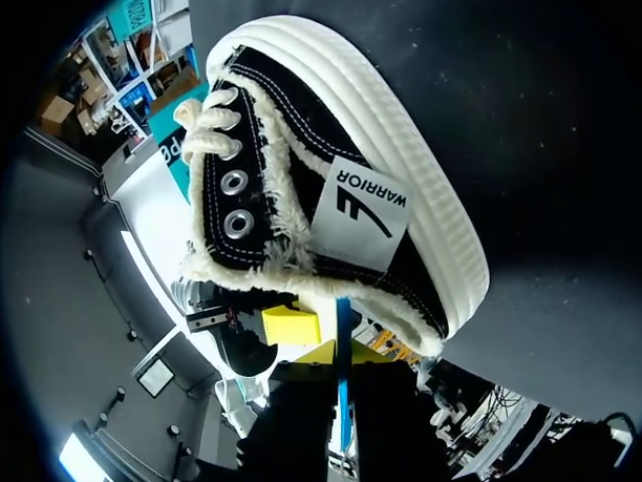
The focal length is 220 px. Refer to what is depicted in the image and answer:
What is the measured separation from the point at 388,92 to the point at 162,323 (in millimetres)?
3445

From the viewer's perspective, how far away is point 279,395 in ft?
0.20

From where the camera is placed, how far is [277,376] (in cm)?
6.9

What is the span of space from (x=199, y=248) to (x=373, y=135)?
8.4 cm

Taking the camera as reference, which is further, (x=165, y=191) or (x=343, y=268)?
(x=165, y=191)

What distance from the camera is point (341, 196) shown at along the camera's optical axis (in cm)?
8.0

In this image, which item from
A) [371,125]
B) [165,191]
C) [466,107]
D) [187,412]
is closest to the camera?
[466,107]

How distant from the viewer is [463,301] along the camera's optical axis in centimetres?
9.1

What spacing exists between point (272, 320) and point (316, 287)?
0.07 m

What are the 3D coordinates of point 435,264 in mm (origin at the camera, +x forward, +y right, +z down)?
(86, 50, 10)

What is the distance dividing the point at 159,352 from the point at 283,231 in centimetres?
174.0

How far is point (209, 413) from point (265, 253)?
3.34 meters

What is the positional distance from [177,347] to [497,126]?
3.39m

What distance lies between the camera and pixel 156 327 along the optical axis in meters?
2.31

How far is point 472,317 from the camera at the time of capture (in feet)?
0.40

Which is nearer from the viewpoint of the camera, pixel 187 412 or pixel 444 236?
pixel 444 236

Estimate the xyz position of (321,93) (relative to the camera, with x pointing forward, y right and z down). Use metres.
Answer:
(0.080, -0.001, -0.063)

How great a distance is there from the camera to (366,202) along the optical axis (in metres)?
0.08

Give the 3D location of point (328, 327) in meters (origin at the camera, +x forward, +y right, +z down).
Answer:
(0.127, 0.004, 0.052)

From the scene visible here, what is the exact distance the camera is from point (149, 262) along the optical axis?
247.9cm

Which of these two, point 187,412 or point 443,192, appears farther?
point 187,412

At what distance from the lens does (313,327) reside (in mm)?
128

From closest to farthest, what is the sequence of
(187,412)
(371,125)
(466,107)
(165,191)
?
(466,107), (371,125), (187,412), (165,191)
